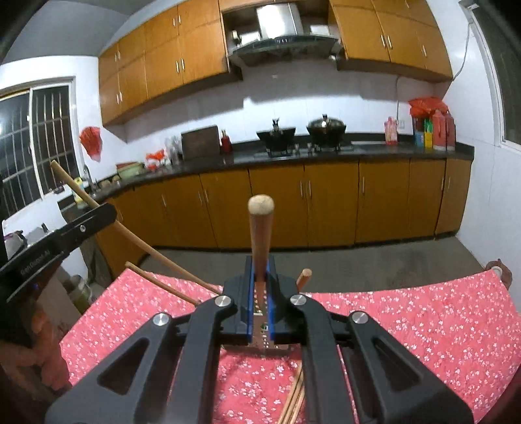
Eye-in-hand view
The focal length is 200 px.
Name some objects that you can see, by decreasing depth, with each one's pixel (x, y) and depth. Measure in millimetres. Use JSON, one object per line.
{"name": "dark cutting board", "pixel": [204, 142], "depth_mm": 1830}
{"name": "red bottle", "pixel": [226, 146], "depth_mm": 1796}
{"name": "gas stove", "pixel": [271, 153], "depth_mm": 1442}
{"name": "black wok with lid", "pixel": [278, 139], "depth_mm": 1408}
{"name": "pink plastic bottle", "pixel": [390, 125], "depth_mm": 1371}
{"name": "black wok with lid", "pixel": [325, 131], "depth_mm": 1328}

